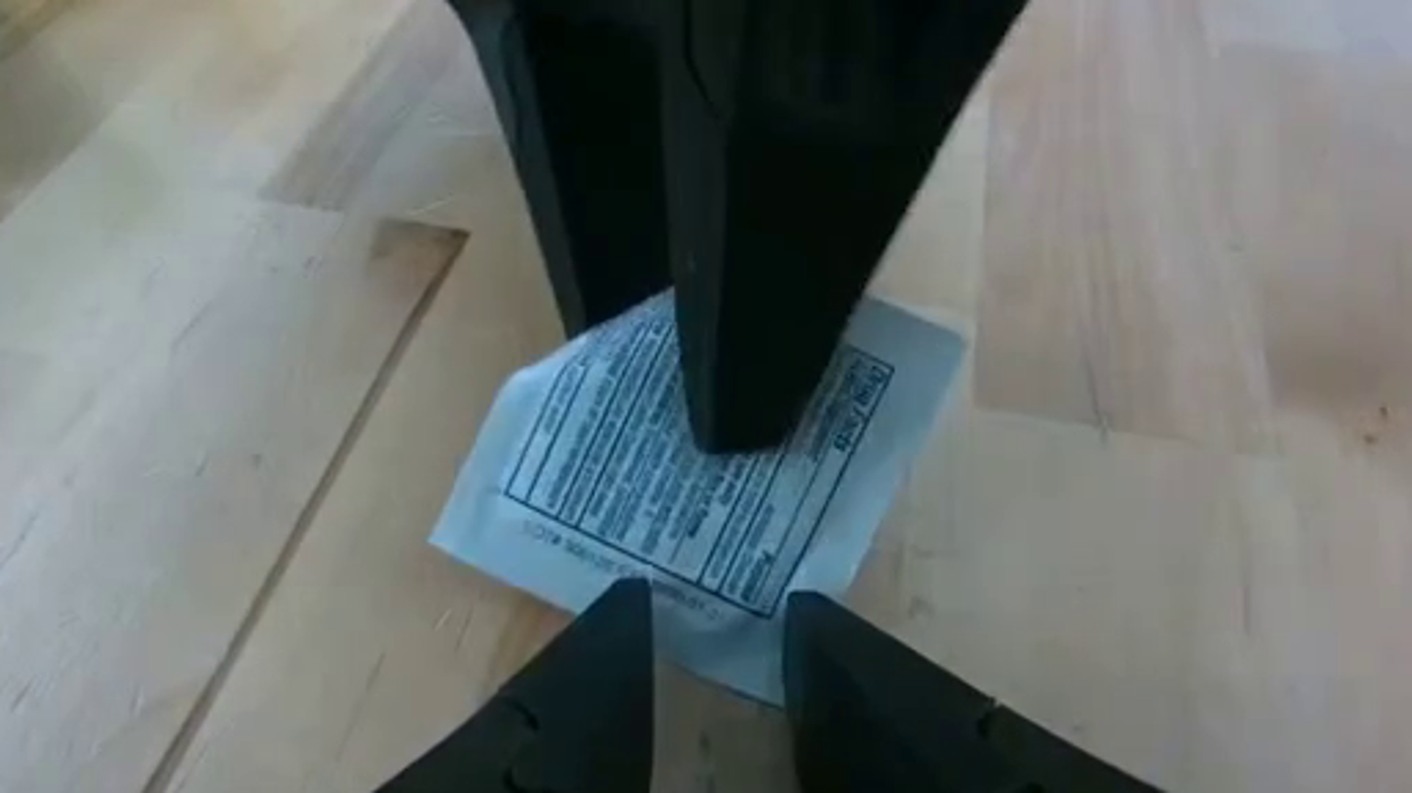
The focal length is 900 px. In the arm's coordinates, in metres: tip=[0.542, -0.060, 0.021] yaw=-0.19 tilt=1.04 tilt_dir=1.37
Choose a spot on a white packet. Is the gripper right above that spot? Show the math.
White packet: at (697, 463)
Spot straight below the gripper: (721, 627)
Offset right in the image ≈ -0.004 m
Offset up in the image ≈ 0.014 m
Image right, in the arm's axes = (cos(yaw), sin(yaw)) = (cos(-0.19), sin(-0.19)) = (0.982, -0.189)
Image up, in the arm's axes = (-sin(yaw), cos(yaw)) = (0.189, 0.982)
Move = offset right * image right + offset up * image up = -0.004 * (0.982, -0.189) + 0.014 * (0.189, 0.982) = (-0.001, 0.015) m
New position = tip + move = (0.542, -0.060) + (-0.001, 0.015) = (0.541, -0.045) m
Length of the move = sqrt((-0.001)^2 + 0.015^2) = 0.015 m
Lined up (within 0.02 m)? 0.015 < 0.02, so yes
